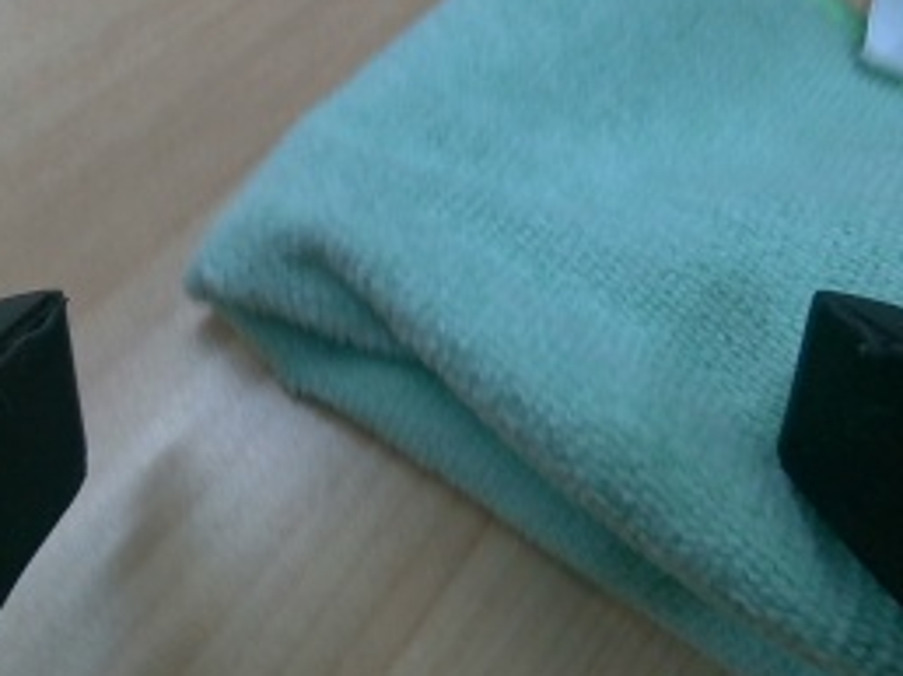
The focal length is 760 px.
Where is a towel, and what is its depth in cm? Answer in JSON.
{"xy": [516, 260], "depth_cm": 9.9}
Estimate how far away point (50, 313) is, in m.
0.08
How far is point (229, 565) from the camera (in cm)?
11.7
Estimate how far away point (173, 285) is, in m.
0.13
